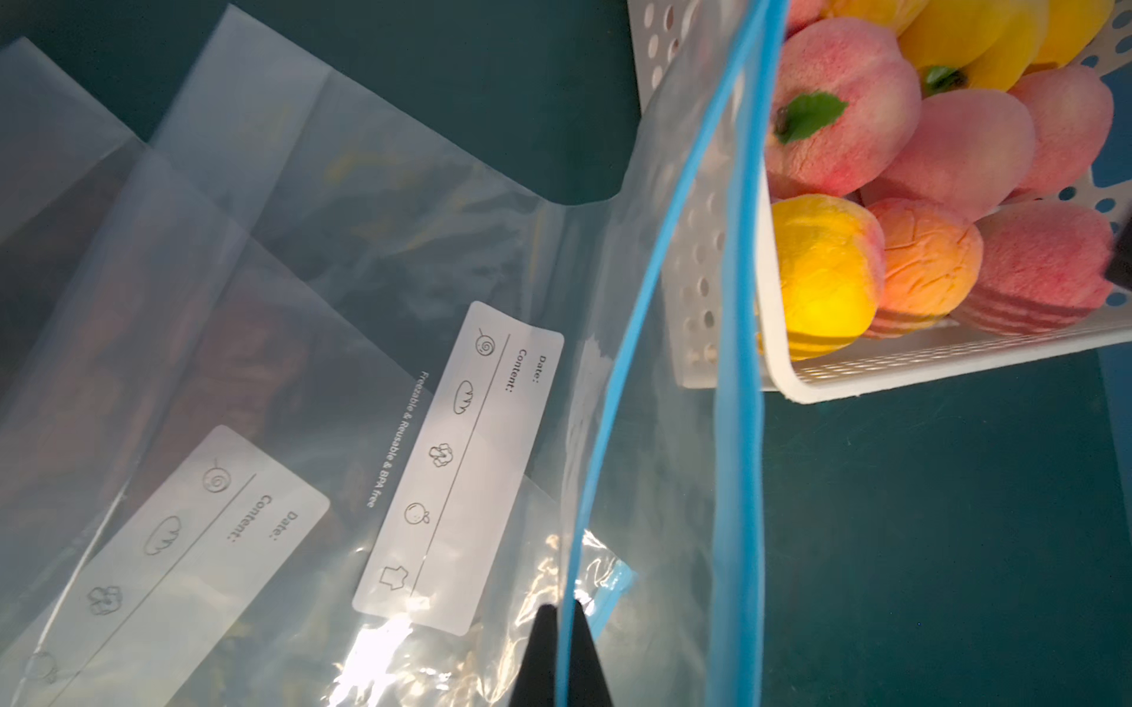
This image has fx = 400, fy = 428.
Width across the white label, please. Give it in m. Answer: 0.052 m wide.
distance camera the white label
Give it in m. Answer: The depth is 0.183 m.
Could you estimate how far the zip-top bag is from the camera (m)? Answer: Somewhere near 0.182 m.
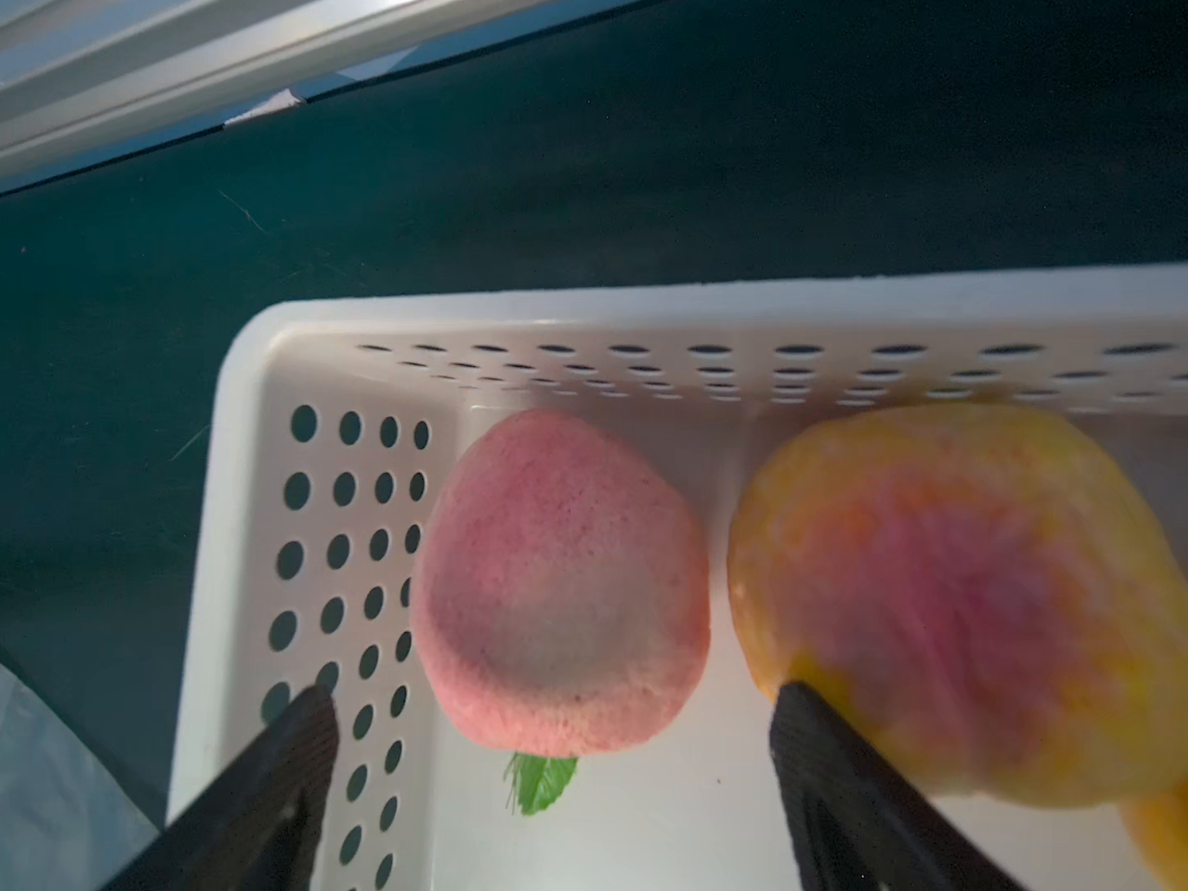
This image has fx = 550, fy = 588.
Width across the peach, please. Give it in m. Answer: 0.063 m wide.
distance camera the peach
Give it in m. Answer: The depth is 0.107 m.
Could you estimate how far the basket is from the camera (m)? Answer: Somewhere near 0.116 m.
